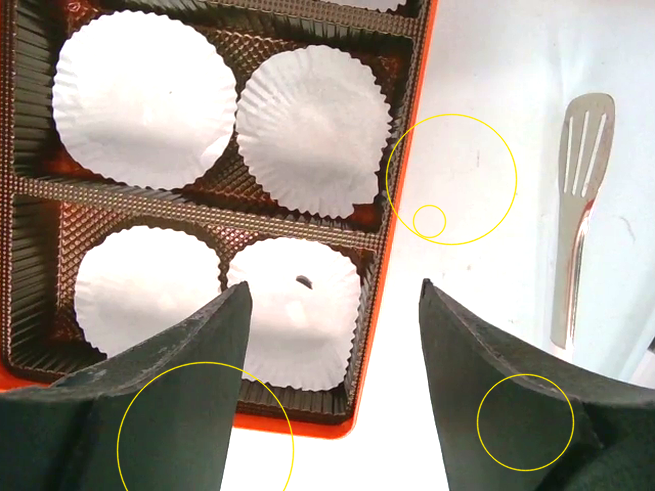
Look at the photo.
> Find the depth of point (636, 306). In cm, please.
~27.6 cm
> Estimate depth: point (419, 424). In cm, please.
~29.5 cm
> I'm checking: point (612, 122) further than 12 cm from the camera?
yes
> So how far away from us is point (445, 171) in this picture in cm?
~26.1 cm
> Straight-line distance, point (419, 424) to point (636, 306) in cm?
~16.0 cm
